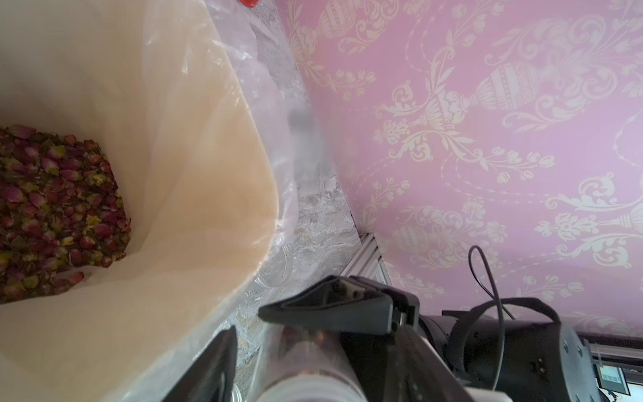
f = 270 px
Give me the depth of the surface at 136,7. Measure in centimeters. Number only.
15.6
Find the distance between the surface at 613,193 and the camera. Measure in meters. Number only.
0.486
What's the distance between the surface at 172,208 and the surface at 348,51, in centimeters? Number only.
57.7
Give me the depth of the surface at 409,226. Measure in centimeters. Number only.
72.4
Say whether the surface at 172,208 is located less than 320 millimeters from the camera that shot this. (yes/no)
Yes.
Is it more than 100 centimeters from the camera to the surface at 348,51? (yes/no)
No.
